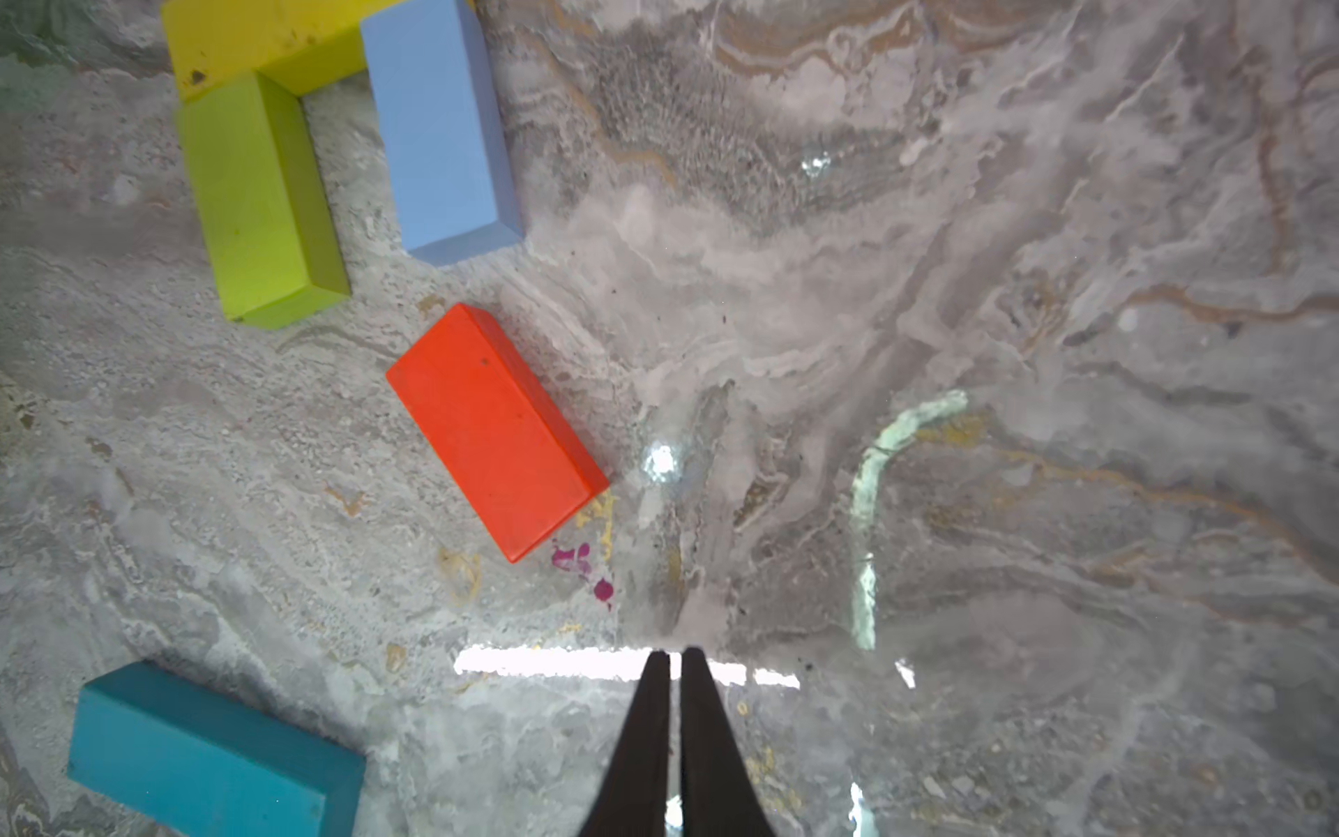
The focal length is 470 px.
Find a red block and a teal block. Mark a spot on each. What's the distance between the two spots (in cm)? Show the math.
Red block: pixel (493, 432), depth ≈ 12.3 cm
Teal block: pixel (210, 755), depth ≈ 14.0 cm
Offset in the image plane ≈ 12.8 cm
Depth offset = 14.0 - 12.3 = 1.7 cm
Distance = √(offset in the image plane² + depth offset²) = √(12.8² + 1.7²) = 12.9 cm
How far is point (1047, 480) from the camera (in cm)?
11.6
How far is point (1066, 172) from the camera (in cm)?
11.4
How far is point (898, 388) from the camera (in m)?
0.121
